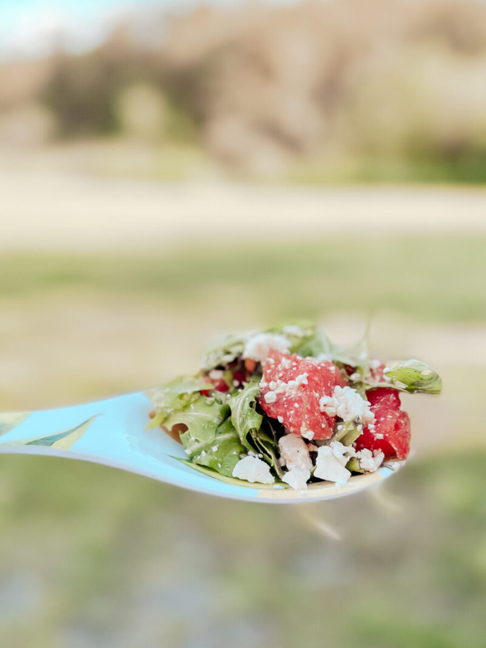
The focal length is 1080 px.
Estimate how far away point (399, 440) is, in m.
0.34
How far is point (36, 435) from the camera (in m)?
0.34
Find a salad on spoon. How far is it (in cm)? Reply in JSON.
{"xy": [290, 409], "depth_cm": 33.0}
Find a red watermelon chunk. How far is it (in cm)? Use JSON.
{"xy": [299, 393], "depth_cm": 33.1}
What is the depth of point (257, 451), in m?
0.34
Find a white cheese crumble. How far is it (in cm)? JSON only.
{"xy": [347, 405], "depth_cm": 33.5}
